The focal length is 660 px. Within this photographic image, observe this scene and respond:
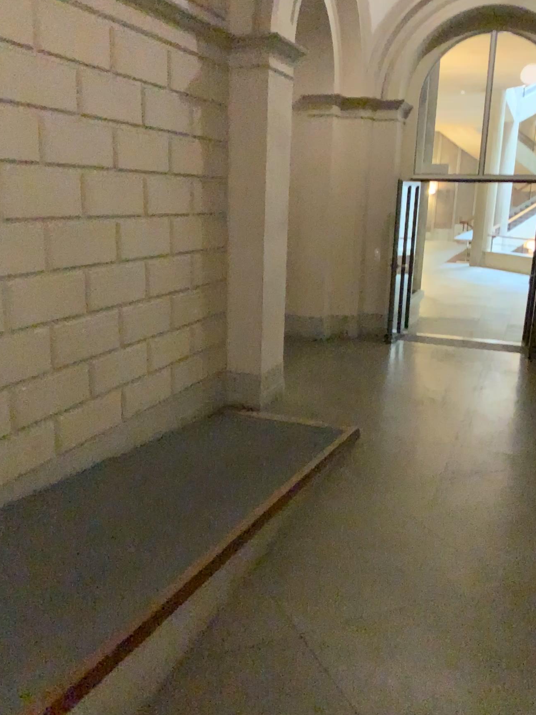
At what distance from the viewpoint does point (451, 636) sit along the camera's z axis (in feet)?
9.68

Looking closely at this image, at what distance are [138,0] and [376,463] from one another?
3.48 metres

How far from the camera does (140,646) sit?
7.89 feet

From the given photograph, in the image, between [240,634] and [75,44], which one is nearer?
[240,634]

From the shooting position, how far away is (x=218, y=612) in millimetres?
3045

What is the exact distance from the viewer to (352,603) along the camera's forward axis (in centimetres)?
317

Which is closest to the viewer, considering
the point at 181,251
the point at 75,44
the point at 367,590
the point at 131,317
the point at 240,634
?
the point at 240,634

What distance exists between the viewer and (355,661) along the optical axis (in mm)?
2778

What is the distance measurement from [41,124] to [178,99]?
5.19ft

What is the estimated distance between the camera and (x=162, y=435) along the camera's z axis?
487 cm

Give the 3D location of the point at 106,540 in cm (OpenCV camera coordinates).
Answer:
(-77, 87, 316)

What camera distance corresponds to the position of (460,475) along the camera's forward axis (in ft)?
15.1

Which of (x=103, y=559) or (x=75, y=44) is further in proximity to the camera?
(x=75, y=44)

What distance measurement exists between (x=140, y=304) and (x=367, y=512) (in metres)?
2.04

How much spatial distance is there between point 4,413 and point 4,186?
3.76ft

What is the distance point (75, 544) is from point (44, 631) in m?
0.71

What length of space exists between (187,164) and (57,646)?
362cm

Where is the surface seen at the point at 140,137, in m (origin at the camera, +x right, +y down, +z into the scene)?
(-0.83, -1.45, 4.34)

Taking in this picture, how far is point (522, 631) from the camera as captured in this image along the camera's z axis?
3003 mm

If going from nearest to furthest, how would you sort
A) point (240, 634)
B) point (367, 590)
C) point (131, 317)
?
point (240, 634), point (367, 590), point (131, 317)

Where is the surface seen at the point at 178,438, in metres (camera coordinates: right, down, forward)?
(-0.65, 0.59, 4.83)

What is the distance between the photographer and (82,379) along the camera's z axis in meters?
4.01
